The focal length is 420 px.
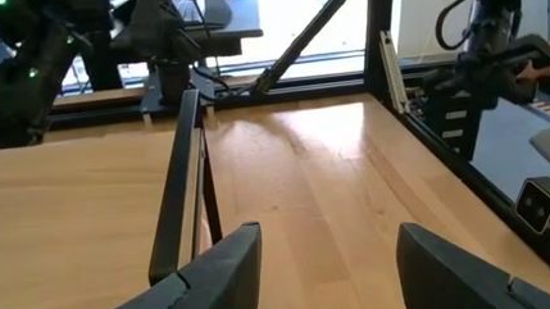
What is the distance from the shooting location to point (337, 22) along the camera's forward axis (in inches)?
30.32

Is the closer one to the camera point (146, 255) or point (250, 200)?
point (146, 255)

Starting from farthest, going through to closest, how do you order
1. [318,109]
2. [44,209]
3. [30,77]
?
[318,109] → [30,77] → [44,209]

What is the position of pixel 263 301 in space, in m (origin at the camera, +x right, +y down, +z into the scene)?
(-0.010, 0.130, 0.362)

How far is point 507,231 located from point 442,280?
1.360ft

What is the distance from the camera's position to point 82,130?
2.364 feet

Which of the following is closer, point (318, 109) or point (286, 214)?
point (286, 214)

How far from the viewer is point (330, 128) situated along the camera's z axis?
66.6 centimetres

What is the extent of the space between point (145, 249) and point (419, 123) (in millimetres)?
541

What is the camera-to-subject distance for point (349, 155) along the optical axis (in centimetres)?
58.5

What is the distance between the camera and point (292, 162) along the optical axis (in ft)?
1.898

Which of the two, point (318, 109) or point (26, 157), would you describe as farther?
point (318, 109)

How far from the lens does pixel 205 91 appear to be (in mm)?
744

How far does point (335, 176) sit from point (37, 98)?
363 mm

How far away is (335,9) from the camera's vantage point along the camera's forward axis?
0.685m

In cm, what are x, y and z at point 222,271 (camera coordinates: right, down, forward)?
(-0.9, 2.1, 7.5)

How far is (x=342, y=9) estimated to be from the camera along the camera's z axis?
738mm

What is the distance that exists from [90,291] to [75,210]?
0.075 m

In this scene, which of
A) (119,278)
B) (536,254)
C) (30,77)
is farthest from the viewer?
(30,77)

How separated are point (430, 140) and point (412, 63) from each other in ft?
0.894

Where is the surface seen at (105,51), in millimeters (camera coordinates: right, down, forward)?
(-380, -230, 960)

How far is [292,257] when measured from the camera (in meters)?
0.410

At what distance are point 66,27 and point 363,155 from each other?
414 mm
